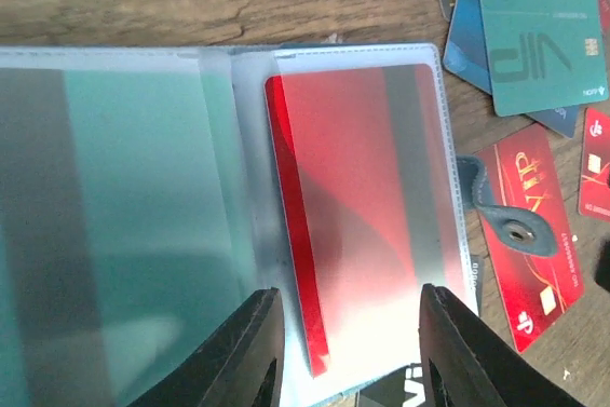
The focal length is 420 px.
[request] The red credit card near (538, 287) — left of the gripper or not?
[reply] Nope
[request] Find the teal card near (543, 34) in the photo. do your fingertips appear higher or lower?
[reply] Lower
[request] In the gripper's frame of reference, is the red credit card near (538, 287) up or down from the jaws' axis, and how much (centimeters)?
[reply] down: 5.6
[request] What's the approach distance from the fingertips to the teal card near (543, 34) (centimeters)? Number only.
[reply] 12.2
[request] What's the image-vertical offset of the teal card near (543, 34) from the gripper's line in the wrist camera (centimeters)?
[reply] up: 4.3
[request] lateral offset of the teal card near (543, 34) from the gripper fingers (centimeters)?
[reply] right: 8.6
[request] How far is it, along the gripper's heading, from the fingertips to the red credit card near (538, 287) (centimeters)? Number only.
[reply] 7.1
